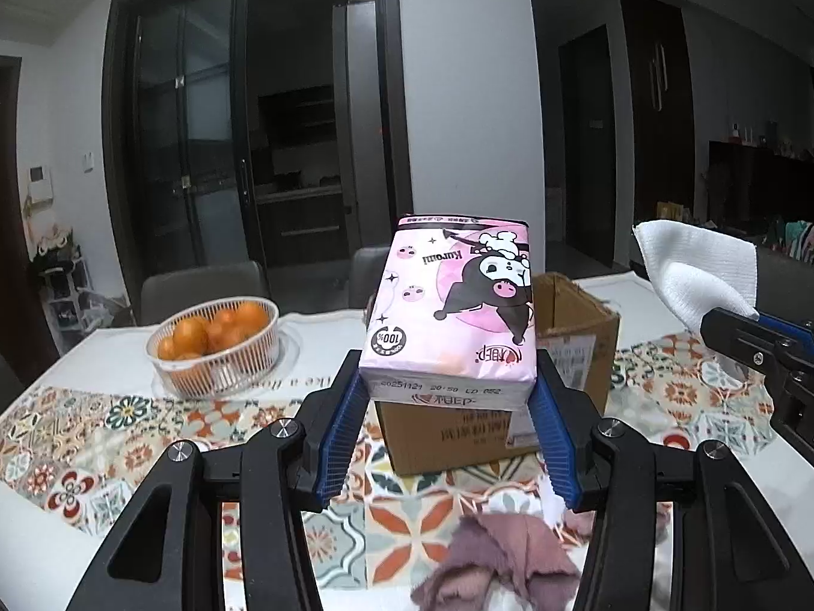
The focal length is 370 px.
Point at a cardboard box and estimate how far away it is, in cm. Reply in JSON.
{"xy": [576, 328], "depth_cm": 31.1}
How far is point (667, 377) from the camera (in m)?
0.444
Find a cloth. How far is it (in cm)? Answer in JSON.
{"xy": [699, 271], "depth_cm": 14.5}
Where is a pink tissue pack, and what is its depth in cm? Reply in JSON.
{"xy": [452, 317], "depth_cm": 10.5}
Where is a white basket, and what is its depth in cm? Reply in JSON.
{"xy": [225, 371], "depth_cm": 46.5}
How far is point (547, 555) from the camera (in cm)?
22.1
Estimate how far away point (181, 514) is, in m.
0.043
